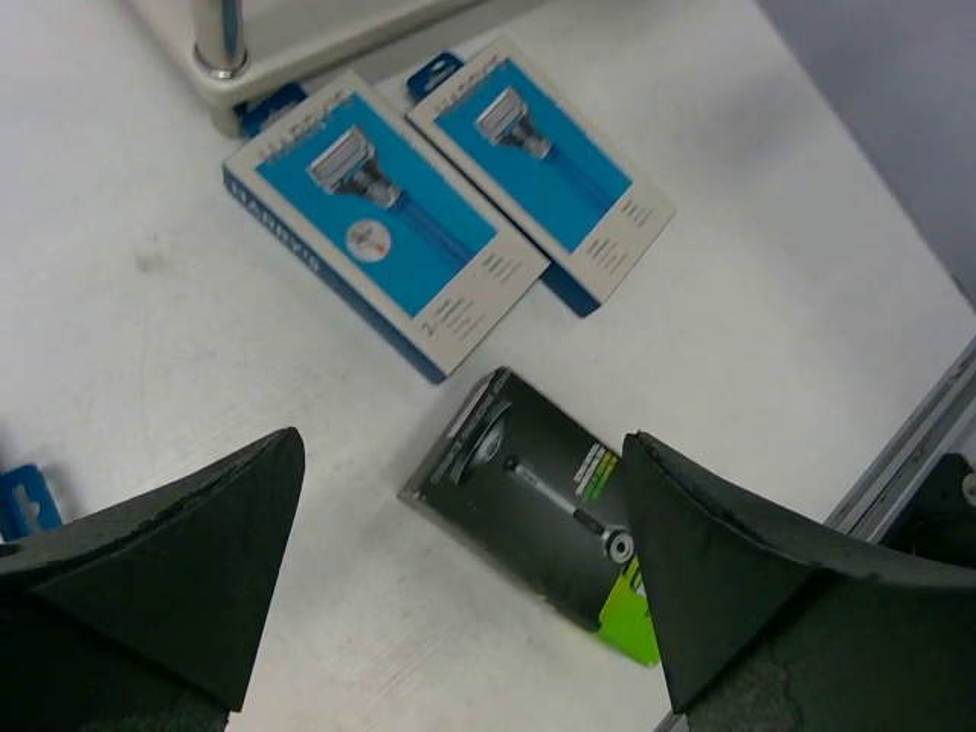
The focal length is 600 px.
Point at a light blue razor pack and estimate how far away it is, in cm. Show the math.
Location: (560, 179)
Opposite edges: (454, 70), (632, 267)
Apparent size = √((632 - 454)² + (267 - 70)²) = 266 px
Actual size ≈ 19.0 cm
Depth = focal length × actual size / apparent size = 600 × 19.0 / 266 = 42.9 cm
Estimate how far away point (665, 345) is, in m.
0.475
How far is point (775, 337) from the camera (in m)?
0.514
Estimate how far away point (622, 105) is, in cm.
51.3
